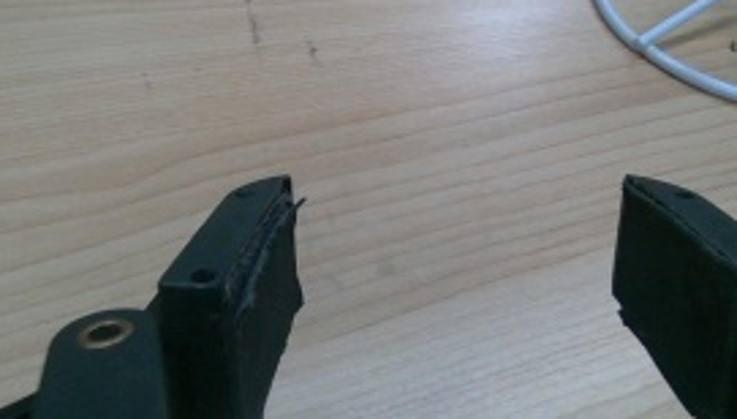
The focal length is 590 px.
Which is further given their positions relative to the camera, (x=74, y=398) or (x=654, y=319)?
(x=654, y=319)

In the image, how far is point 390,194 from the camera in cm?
19.3

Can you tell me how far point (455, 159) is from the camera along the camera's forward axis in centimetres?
20.3

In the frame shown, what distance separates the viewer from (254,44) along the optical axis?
0.754 ft

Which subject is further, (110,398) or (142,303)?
(142,303)

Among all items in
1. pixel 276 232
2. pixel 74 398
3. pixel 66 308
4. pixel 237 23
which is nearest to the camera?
pixel 74 398

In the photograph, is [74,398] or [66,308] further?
[66,308]

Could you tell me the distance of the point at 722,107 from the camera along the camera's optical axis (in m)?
0.23

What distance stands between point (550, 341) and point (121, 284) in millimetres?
122

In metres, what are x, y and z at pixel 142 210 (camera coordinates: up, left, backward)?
(0.000, 0.069, -0.184)

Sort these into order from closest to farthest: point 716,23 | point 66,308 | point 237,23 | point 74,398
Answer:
point 74,398
point 66,308
point 237,23
point 716,23

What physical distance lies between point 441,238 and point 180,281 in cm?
12.3

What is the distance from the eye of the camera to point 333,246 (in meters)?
0.18

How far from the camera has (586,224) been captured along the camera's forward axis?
0.19 meters

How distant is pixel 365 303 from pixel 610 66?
14.9cm

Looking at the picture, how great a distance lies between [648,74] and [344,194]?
0.463 ft

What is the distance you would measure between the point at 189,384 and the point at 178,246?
0.11 m

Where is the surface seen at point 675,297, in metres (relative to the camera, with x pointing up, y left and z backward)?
(-0.013, -0.044, -0.082)

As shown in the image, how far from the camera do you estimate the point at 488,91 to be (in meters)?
0.22

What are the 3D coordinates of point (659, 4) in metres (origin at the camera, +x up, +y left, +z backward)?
(0.097, -0.137, -0.266)

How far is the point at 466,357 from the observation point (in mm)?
163

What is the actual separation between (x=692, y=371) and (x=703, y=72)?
0.669 ft

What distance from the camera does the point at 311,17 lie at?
0.796 feet
